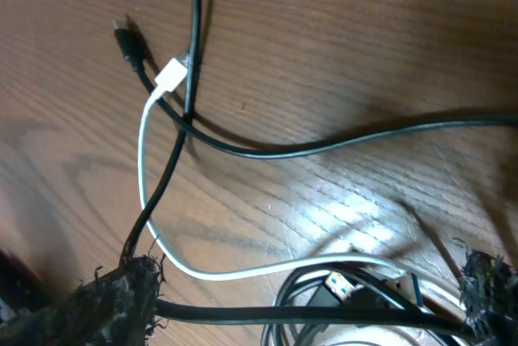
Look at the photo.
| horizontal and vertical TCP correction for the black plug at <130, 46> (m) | left by 0.097; up by 0.063 |
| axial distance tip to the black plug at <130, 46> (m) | 0.115 |
